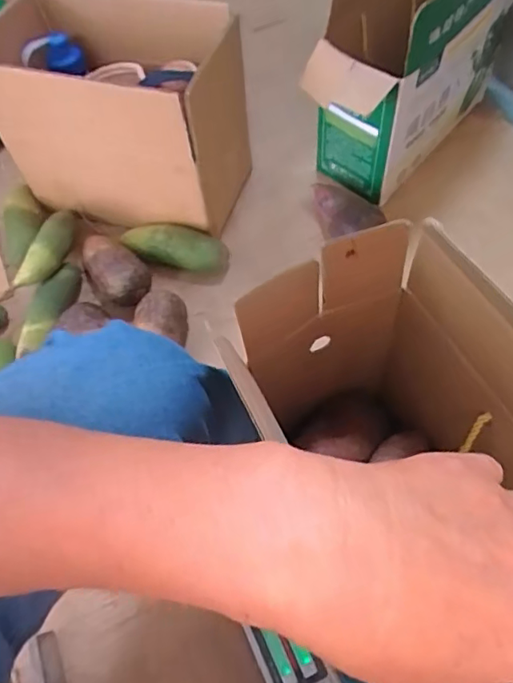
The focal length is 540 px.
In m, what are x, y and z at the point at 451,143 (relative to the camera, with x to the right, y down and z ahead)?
(0.361, -0.367, 0.968)

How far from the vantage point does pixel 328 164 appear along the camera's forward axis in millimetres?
935

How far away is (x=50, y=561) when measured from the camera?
0.19 metres

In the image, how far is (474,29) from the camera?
76.7 cm

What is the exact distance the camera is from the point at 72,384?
0.874 ft

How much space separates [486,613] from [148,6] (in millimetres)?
884

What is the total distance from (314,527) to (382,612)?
1.15 inches

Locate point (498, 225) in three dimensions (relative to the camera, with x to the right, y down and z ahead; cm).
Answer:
(42.0, -20.0, 90.9)

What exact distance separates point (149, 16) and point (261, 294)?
686mm

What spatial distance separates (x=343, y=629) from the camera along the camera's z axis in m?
0.16

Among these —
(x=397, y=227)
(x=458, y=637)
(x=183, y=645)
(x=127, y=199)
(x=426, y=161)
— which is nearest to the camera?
(x=458, y=637)

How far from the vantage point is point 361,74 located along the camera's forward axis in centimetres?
70.6

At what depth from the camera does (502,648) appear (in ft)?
0.53

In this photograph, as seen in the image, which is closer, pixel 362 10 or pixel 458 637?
pixel 458 637

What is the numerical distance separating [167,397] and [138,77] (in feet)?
2.32

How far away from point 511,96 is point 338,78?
48.1cm

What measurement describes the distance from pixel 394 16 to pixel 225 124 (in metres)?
0.42

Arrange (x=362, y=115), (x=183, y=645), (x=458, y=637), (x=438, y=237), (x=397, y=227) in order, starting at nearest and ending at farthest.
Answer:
(x=458, y=637) → (x=438, y=237) → (x=397, y=227) → (x=183, y=645) → (x=362, y=115)

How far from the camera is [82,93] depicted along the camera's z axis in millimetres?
662

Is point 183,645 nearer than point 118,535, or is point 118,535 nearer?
point 118,535

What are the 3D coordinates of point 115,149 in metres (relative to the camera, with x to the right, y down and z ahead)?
(-0.193, -0.265, 0.740)

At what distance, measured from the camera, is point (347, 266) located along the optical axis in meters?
0.38

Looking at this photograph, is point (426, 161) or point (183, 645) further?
point (426, 161)
